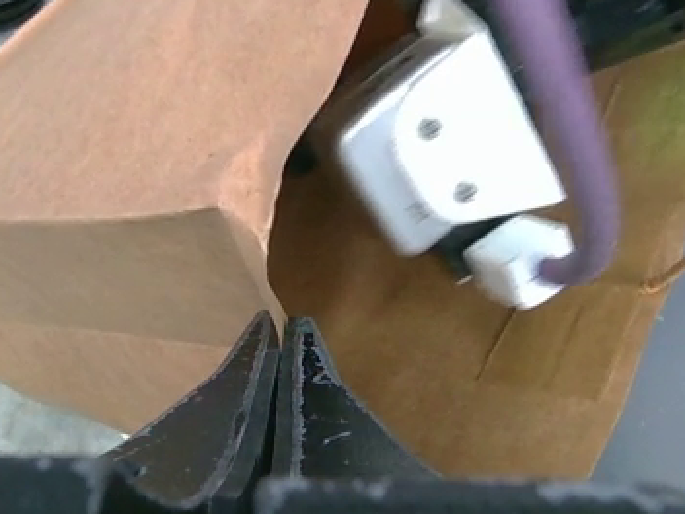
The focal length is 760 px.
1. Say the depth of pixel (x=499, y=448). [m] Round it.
0.22 m.
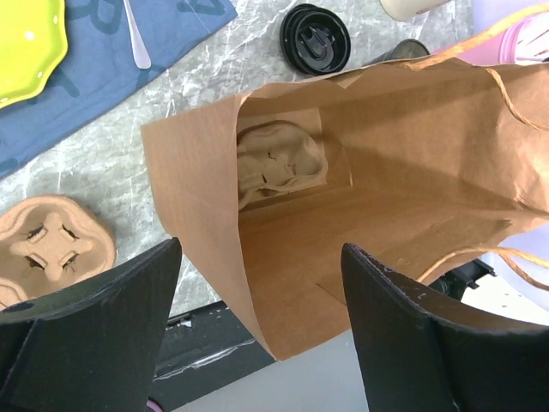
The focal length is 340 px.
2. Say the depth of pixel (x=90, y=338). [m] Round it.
0.08 m.
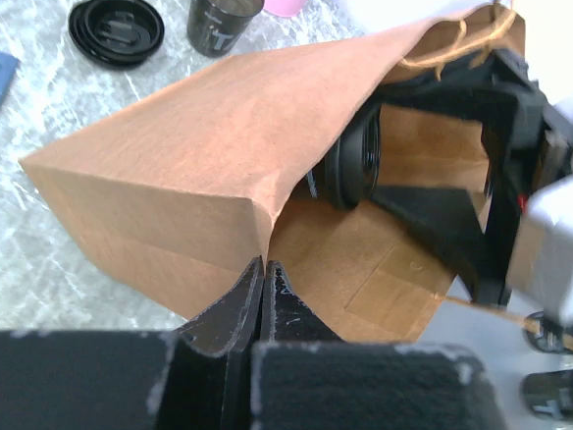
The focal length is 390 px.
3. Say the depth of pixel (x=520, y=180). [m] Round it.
0.20 m.
